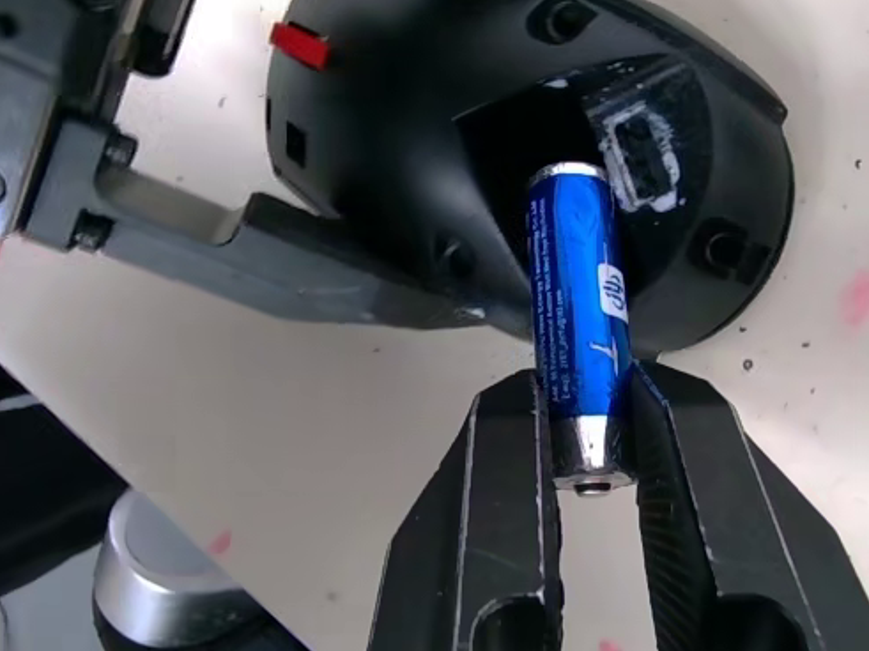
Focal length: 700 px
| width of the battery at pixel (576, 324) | 1.3 centimeters |
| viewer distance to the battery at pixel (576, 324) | 9.6 centimeters |
